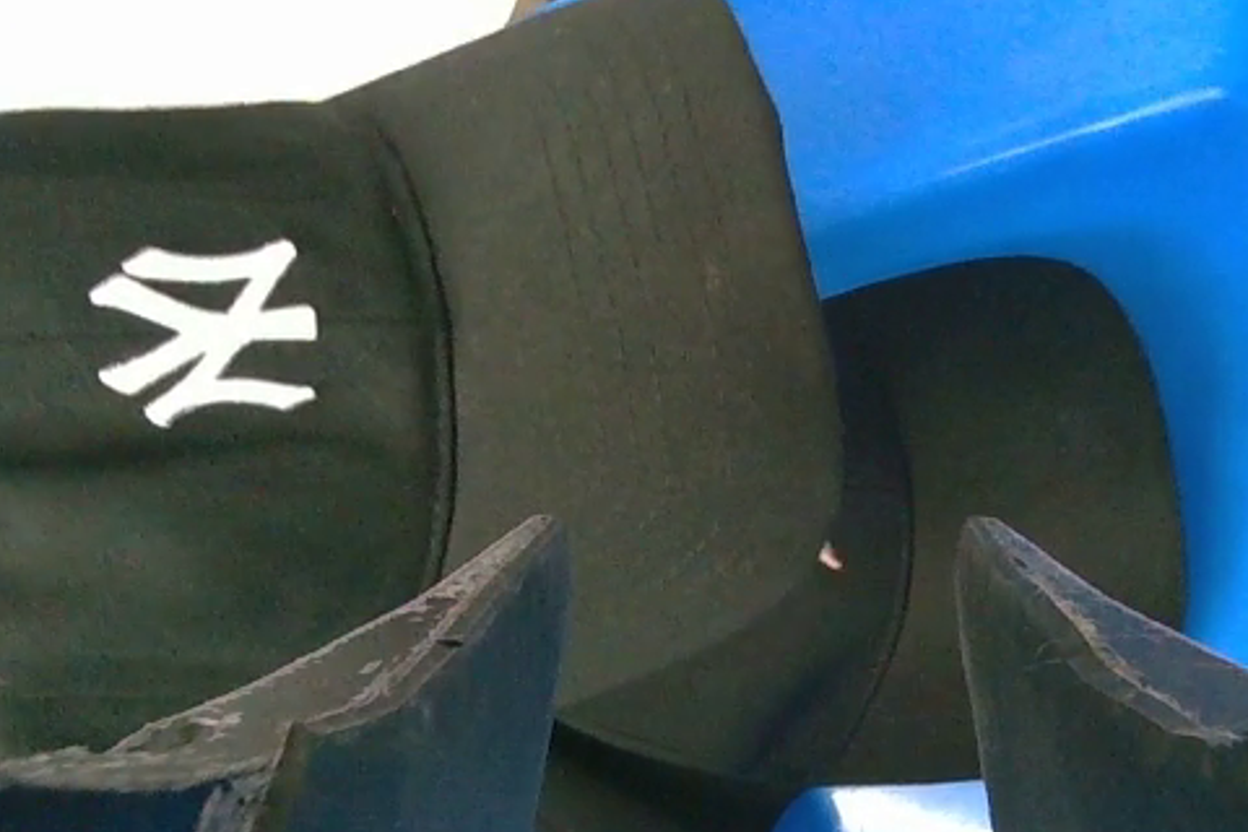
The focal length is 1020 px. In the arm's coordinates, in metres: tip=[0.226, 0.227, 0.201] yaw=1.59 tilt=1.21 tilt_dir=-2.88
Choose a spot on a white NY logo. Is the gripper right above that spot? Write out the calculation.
White NY logo: pixel (206, 339)
Going straight down, the gripper lands at: (1099, 603)
Offset right in the image: about -0.101 m
Offset up in the image: about 0.041 m
Image right, in the arm's axes = (cos(yaw), sin(yaw)) = (cos(1.59), sin(1.59)) = (-0.019, 1.000)
Image up, in the arm's axes = (-sin(yaw), cos(yaw)) = (-1.000, -0.019)
Move = offset right * image right + offset up * image up = -0.101 * (-0.019, 1.000) + 0.041 * (-1.000, -0.019) = (-0.039, -0.102) m
New position = tip + move = (0.226, 0.227) + (-0.039, -0.102) = (0.187, 0.125) m
Length of the move = sqrt((-0.039)^2 + (-0.102)^2) = 0.109 m
Lined up (within 0.02 m)? 0.109 >= 0.02, so no
